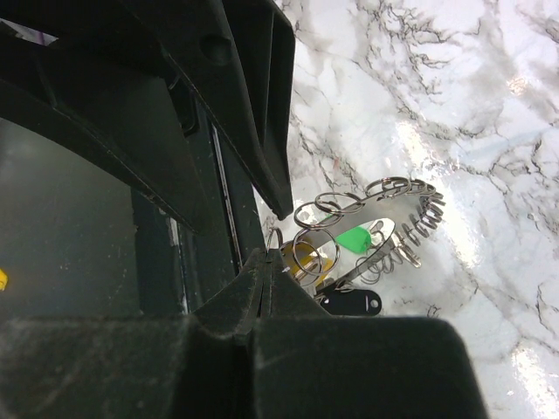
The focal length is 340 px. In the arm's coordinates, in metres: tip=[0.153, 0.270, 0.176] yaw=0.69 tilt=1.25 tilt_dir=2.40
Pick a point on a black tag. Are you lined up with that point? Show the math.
Black tag: pixel (349, 302)
Where the gripper would land if lowered straight down: (347, 293)
Gap right in the picture ≈ 0.001 m
Gap up in the picture ≈ -0.008 m
Picture right, in the arm's axes = (cos(yaw), sin(yaw)) = (cos(0.69), sin(0.69)) = (0.771, 0.637)
Picture up, in the arm's axes = (-sin(yaw), cos(yaw)) = (-0.637, 0.771)
Move = gap right × picture right + gap up × picture up = 0.001 × (0.771, 0.637) + (-0.008) × (-0.637, 0.771) = (0.006, -0.006) m
Goal = tip + move = (0.153, 0.270) + (0.006, -0.006) = (0.159, 0.264) m
Length of the move = √(0.006² + (-0.006)²) = 0.008 m
Lined up (within 0.02 m)? 0.008 < 0.02, so yes
